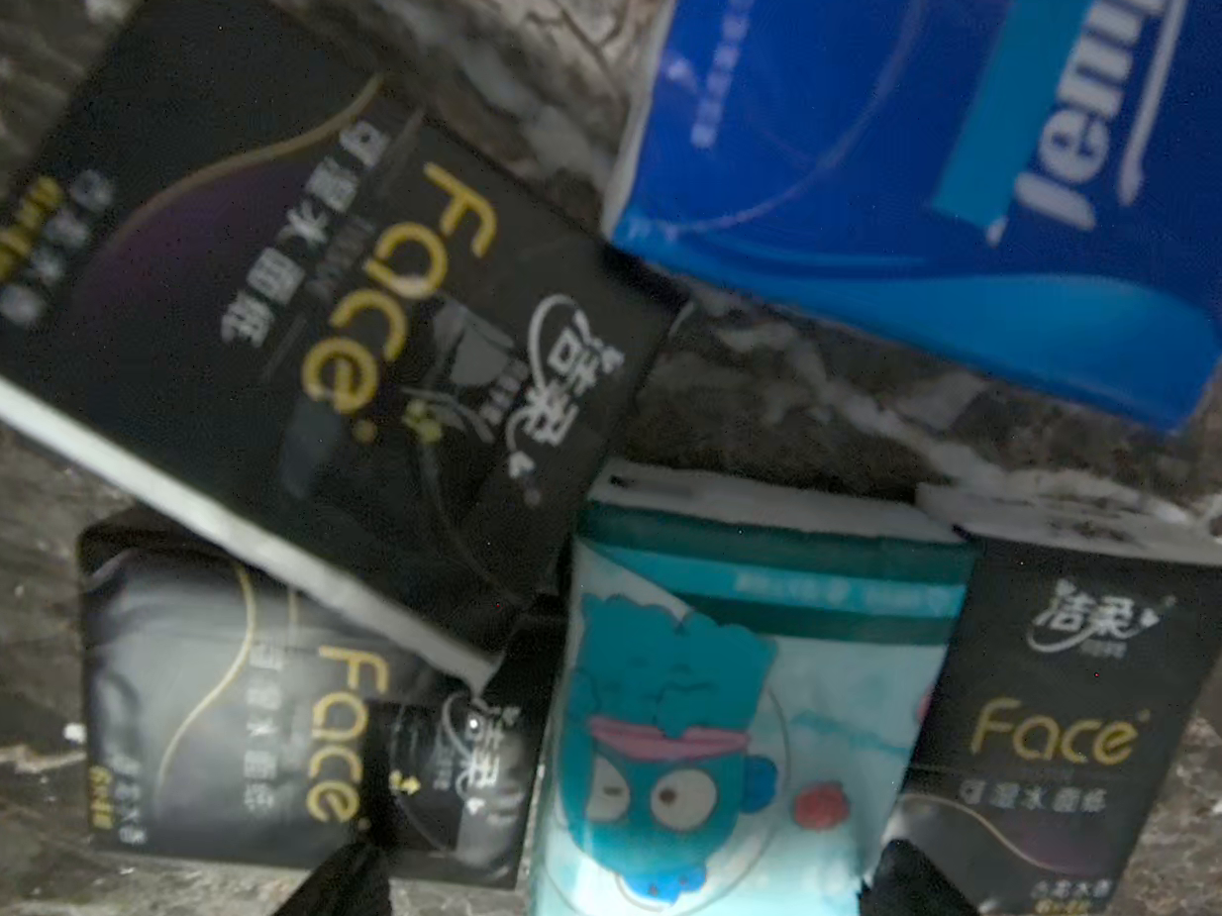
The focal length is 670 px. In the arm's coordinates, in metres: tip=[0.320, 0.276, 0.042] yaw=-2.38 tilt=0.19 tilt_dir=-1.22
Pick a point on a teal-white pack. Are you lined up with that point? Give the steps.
Teal-white pack: pixel (702, 750)
Where the gripper would land: (619, 864)
Offset right in the image ≈ 0.011 m
Offset up in the image ≈ 0.019 m
Image right, in the arm's axes = (cos(yaw), sin(yaw)) = (cos(-2.38), sin(-2.38)) = (-0.724, -0.690)
Image up, in the arm's axes = (-sin(yaw), cos(yaw)) = (0.690, -0.724)
Move = offset right × image right + offset up × image up = 0.011 × (-0.724, -0.690) + 0.019 × (0.690, -0.724) = (0.005, -0.021) m
Goal = tip + move = (0.320, 0.276) + (0.005, -0.021) = (0.325, 0.255) m
Length of the move = √(0.005² + (-0.021)²) = 0.022 m
Lined up (within 0.02 m)? 0.022 ≥ 0.02, so no
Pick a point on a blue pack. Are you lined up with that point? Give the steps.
Blue pack: pixel (1014, 136)
Where the gripper would land: (619, 864)
Offset right in the image ≈ 0.040 m
Offset up in the image ≈ 0.089 m
Image right, in the arm's axes = (cos(yaw), sin(yaw)) = (cos(-2.38), sin(-2.38)) = (-0.724, -0.690)
Image up, in the arm's axes = (-sin(yaw), cos(yaw)) = (0.690, -0.724)
Move = offset right × image right + offset up × image up = 0.040 × (-0.724, -0.690) + 0.089 × (0.690, -0.724) = (0.032, -0.092) m
Goal = tip + move = (0.320, 0.276) + (0.032, -0.092) = (0.352, 0.184) m
Length of the move = √(0.032² + (-0.092)²) = 0.097 m
Lined up (within 0.02 m)? 0.097 ≥ 0.02, so no
